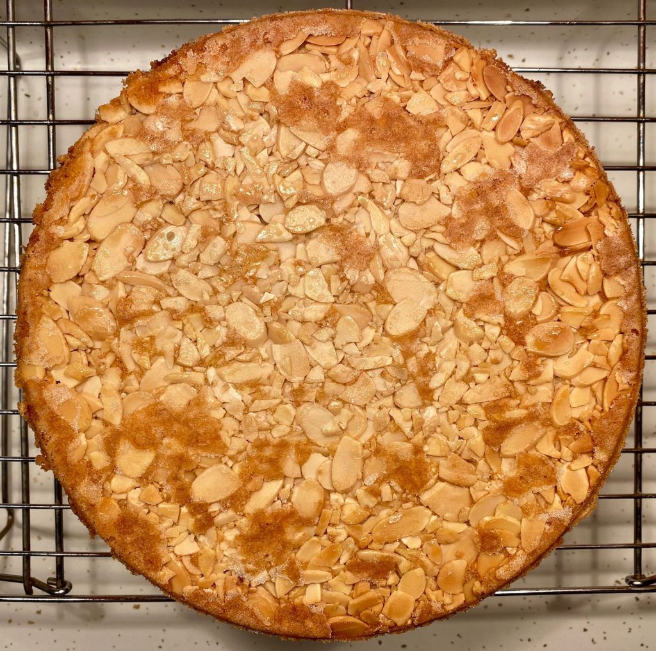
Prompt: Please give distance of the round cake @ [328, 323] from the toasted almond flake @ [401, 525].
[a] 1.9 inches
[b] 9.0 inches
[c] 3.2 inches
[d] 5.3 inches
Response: c

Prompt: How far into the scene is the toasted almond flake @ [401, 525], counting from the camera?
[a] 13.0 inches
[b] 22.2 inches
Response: a

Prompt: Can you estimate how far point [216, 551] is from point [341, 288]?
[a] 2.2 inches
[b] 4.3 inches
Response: b

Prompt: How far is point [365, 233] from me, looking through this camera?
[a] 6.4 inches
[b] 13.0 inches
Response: b

